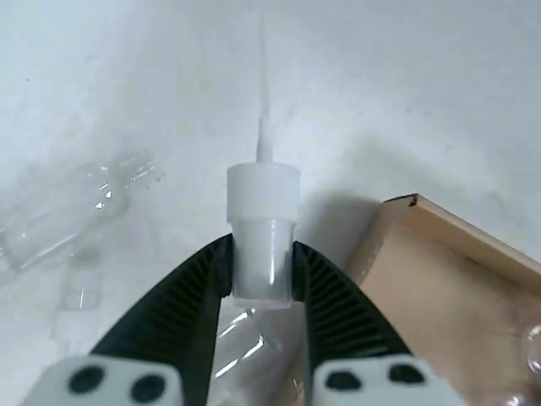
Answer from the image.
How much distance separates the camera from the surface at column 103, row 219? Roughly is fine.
It's roughly 22 cm from the lens.
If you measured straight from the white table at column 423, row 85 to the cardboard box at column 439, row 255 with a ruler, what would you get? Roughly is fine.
~10 cm
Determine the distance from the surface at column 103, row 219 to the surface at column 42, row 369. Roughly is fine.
9 cm
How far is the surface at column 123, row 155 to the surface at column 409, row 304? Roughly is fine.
That's roughly 19 cm.
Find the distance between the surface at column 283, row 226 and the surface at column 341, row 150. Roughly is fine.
11 cm
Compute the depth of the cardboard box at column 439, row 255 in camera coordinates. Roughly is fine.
Depth: 22 cm.
